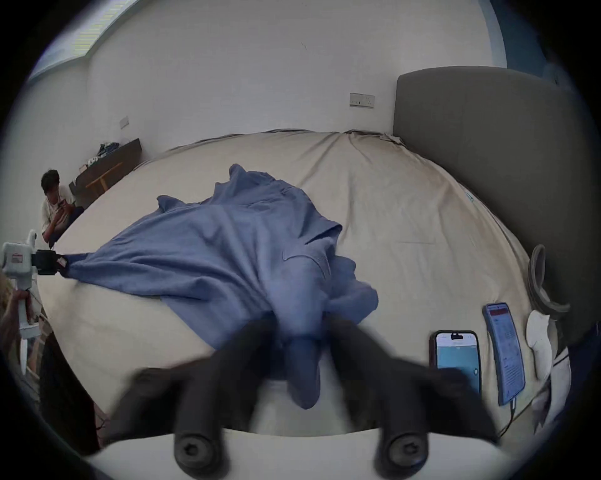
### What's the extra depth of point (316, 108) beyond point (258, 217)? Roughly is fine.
74 cm

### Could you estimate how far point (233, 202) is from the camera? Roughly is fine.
34 cm

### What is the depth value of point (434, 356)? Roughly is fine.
13 cm

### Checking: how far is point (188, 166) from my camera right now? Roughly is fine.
65 cm

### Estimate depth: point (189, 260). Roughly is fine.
21 cm

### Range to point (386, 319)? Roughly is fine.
18 cm

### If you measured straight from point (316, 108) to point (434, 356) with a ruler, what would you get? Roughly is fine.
138 cm

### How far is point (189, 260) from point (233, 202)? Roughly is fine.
17 cm

